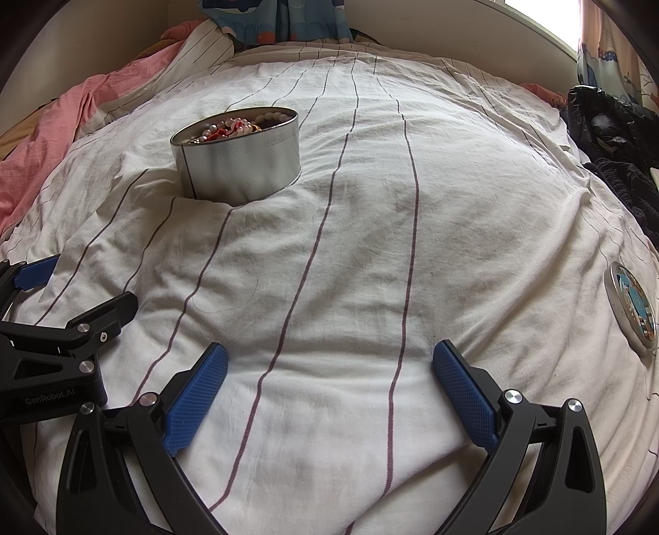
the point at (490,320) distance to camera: 0.11 meters
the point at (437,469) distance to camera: 0.07 meters
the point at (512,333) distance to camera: 0.10 meters
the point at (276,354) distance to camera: 0.11 meters
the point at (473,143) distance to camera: 0.21 meters
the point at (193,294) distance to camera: 0.12 meters
